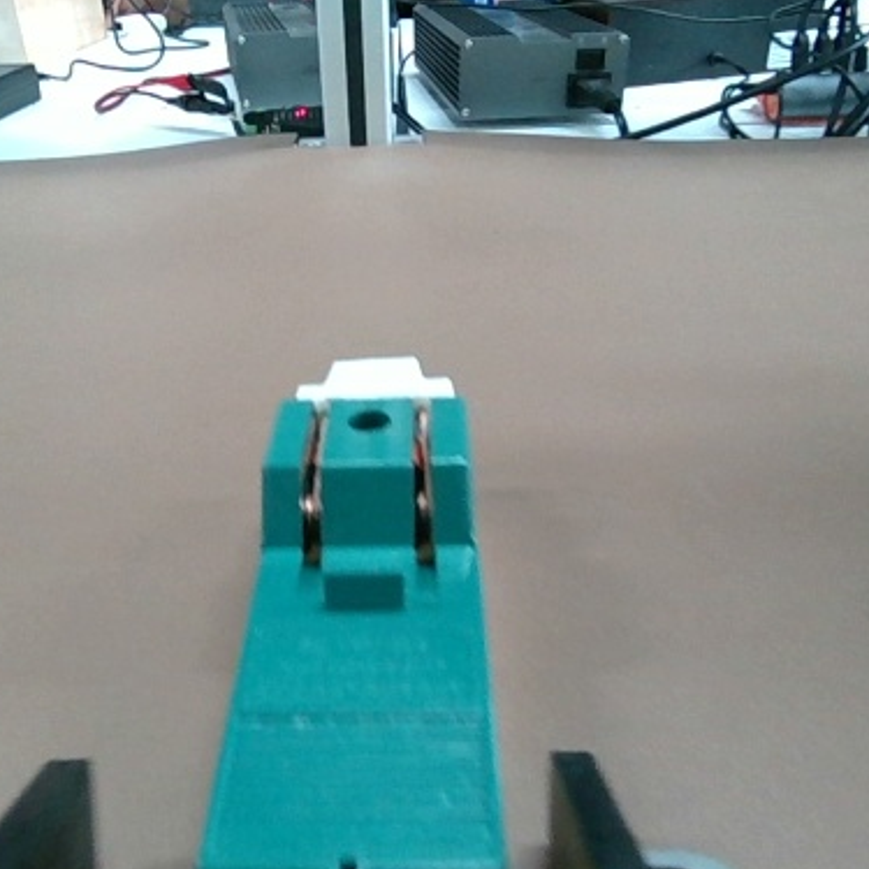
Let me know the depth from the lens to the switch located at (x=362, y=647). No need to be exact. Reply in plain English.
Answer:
Measured from the camera, the switch located at (x=362, y=647) is 15 cm away.
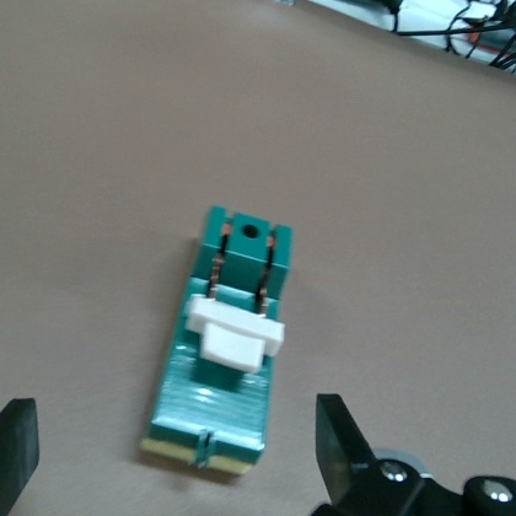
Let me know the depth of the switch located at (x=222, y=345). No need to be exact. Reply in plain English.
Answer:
Measured from the camera, the switch located at (x=222, y=345) is 18 cm away.
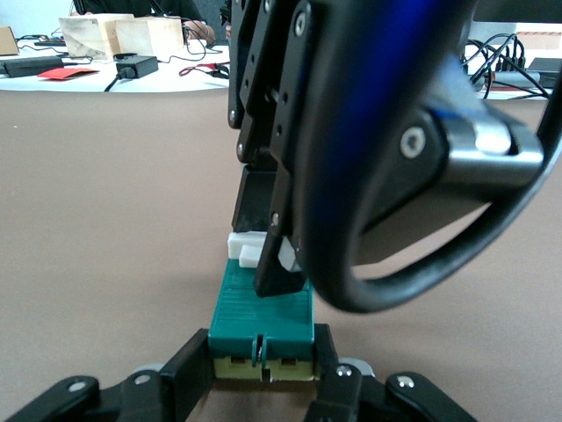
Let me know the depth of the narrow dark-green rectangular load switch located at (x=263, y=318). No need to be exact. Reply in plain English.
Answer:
Measured from the camera, the narrow dark-green rectangular load switch located at (x=263, y=318) is 14 cm away.
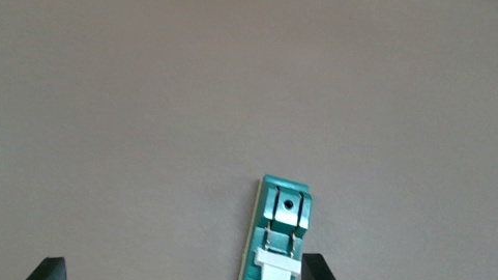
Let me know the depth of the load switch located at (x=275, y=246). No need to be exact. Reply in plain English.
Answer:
Measured from the camera, the load switch located at (x=275, y=246) is 34 cm away.
